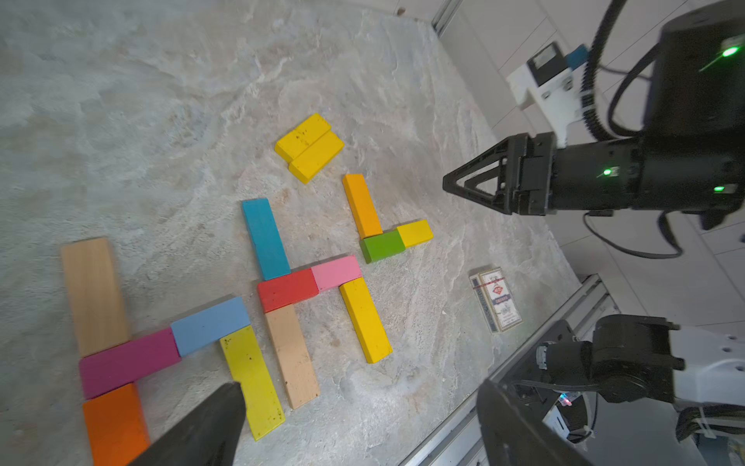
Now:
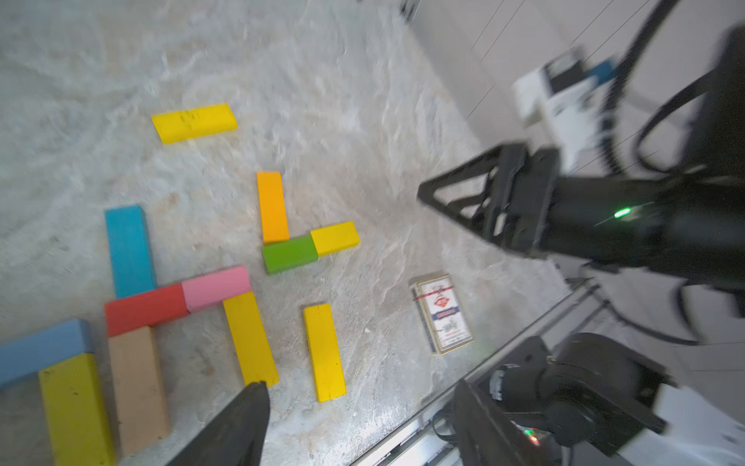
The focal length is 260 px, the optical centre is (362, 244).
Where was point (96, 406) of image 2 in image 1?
[266, 370]
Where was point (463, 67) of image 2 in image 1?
[488, 85]
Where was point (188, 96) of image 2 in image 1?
[283, 100]
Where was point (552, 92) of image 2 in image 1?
moved
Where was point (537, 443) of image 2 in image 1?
[570, 404]
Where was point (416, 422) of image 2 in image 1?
hidden
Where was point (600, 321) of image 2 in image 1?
[603, 309]
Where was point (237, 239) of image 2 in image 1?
[340, 232]
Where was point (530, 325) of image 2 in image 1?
[556, 311]
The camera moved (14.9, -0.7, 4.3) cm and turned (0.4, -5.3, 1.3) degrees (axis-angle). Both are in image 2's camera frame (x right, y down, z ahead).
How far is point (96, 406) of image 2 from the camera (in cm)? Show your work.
In image 1: (266, 370)
Lens distortion: small, but non-square pixels can throw off triangulation
Depth ≈ 20.8 cm
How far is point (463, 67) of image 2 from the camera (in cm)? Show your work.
In image 1: (488, 85)
Lens distortion: small, but non-square pixels can throw off triangulation
Depth ≈ 60.8 cm
